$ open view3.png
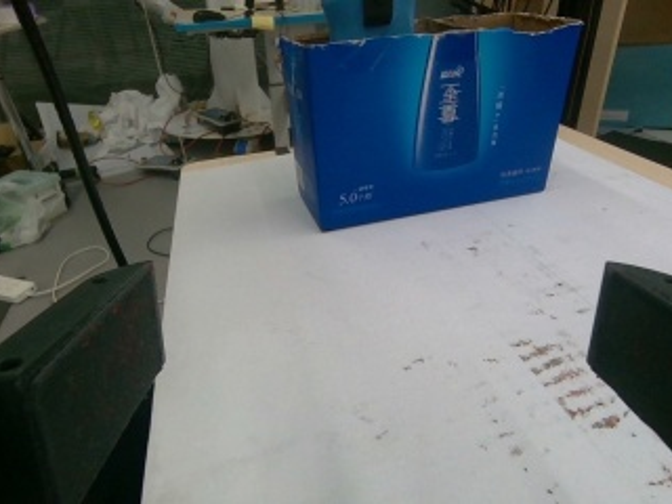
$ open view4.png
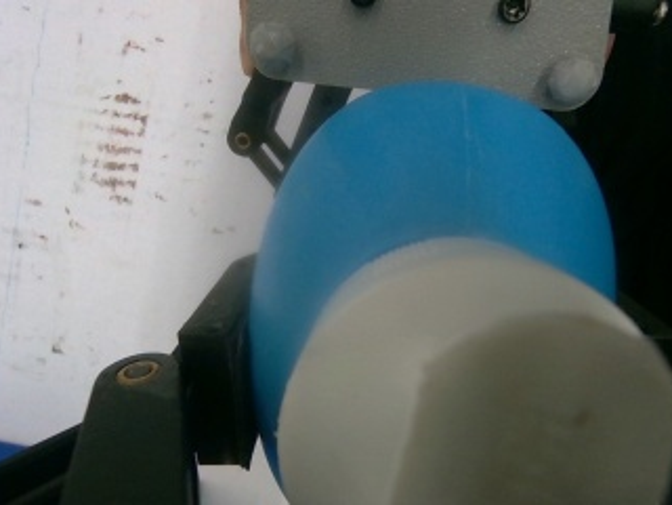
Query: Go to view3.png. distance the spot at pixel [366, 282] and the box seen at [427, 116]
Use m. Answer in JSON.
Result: {"estimate_m": 0.159}
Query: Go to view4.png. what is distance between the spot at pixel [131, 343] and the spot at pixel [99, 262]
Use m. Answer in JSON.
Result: {"estimate_m": 0.061}
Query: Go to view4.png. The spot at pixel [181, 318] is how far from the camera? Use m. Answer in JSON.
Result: {"estimate_m": 0.324}
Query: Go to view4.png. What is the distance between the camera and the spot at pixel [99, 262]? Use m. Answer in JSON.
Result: {"estimate_m": 0.323}
